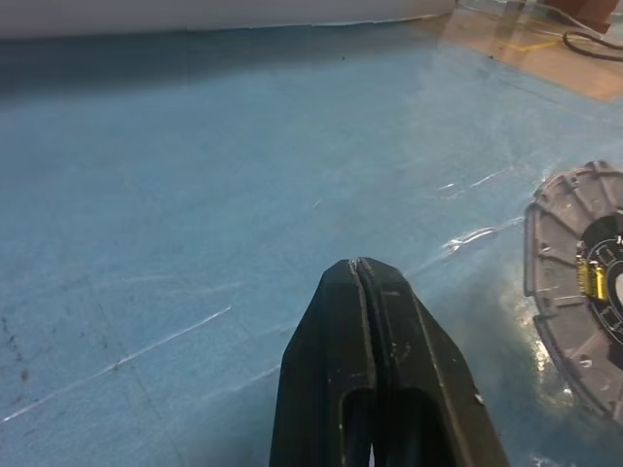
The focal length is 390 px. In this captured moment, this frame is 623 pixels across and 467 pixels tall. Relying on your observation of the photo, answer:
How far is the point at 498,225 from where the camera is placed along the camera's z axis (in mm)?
245

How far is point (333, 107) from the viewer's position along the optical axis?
1.145 feet

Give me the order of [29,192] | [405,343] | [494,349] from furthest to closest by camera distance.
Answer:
1. [29,192]
2. [494,349]
3. [405,343]

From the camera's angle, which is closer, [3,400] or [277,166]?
[3,400]

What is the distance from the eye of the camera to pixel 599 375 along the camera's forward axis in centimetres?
11.2

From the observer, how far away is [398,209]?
0.242m

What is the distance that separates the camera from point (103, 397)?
0.443 feet

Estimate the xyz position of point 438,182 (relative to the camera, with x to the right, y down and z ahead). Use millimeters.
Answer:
(90, -39, 275)

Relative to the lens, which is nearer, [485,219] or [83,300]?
[83,300]

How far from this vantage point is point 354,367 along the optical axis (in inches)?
2.44

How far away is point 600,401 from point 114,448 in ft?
0.490

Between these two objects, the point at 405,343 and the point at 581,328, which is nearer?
the point at 405,343

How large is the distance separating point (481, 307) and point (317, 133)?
18.4cm

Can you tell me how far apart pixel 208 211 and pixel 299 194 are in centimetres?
5.7

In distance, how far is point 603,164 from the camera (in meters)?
0.143

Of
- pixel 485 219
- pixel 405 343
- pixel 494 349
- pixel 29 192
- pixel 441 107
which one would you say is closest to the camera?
pixel 405 343

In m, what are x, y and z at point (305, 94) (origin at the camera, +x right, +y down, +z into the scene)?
(-0.007, -0.134, 0.361)

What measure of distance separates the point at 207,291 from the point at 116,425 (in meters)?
0.064

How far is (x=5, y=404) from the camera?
0.130m

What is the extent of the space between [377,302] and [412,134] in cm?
28.4

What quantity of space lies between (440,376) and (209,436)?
100 millimetres

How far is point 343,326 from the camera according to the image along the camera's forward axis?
69 mm

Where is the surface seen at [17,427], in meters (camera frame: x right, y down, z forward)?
(-0.098, 0.064, 0.125)
